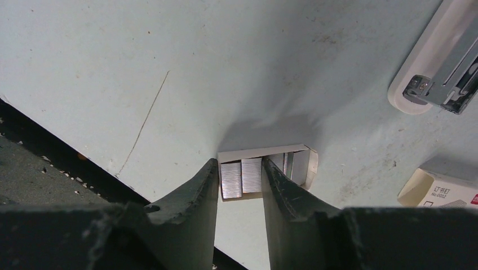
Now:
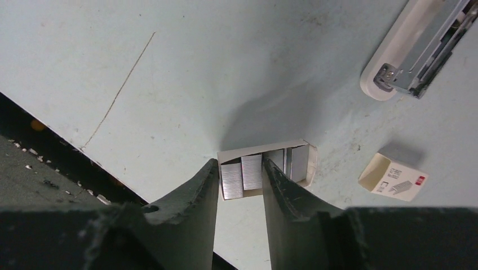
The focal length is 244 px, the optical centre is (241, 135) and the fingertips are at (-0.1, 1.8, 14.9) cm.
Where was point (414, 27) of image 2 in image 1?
[450, 31]
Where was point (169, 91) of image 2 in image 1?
[187, 122]
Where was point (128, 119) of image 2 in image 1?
[153, 148]
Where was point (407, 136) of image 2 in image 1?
[457, 149]
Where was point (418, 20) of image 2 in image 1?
[456, 21]
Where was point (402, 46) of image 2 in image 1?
[437, 54]
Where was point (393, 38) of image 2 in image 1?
[424, 46]
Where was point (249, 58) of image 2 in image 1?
[261, 83]
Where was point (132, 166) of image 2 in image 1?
[160, 189]
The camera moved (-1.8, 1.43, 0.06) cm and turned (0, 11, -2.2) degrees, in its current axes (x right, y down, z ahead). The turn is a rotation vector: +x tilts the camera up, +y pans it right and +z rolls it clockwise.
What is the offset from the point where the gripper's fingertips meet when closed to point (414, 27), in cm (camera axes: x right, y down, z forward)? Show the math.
In image 1: (450, 31)
Lens distortion: small
With the camera's turn undone = (450, 31) rotated by (0, -11, 2.2) degrees = (383, 51)
Parallax in x = 383 - 414 = -31 px
Pixels from centre = 383 - 241 = 142 px
Depth = (focal length * move right - pixels from centre * move ahead) / parallax = (244 * (-1.8) - 142 * 0.06) / (-31) = (-439.2 - 8.52) / (-31) = -447.72 / (-31) = 14.4 cm
Right of the camera ~ 10.4 cm
Down from the camera ~ -6.5 cm
Offset = (right, down, depth) - fingertips = (10.4, -6.5, 14.4) - (-0.1, 1.8, 14.9) = (10.5, -8.3, -0.5) cm
Between the fingers? no
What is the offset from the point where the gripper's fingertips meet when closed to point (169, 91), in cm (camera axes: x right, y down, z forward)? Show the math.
In image 1: (187, 122)
Lens distortion: small
With the camera's turn undone = (187, 122) rotated by (0, -11, 2.2) degrees = (136, 118)
Parallax in x = 136 - 169 = -33 px
Pixels from centre = 136 - 241 = -105 px
Depth = (focal length * move right - pixels from centre * move ahead) / parallax = (244 * (-1.8) - (-105) * 0.06) / (-33) = (-439.2 - (-6.3)) / (-33) = -432.9 / (-33) = 13.1 cm
Right of the camera = (x - centre x) * depth / focal length = (169 - 241) * 13.1 / 244 = -3.9 cm
Down from the camera = (y - centre y) * depth / focal length = (91 - 135) * 13.1 / 244 = -2.4 cm
Offset = (right, down, depth) - fingertips = (-3.9, -2.4, 13.1) - (-0.1, 1.8, 14.9) = (-3.8, -4.2, -1.8) cm
Between the fingers? no
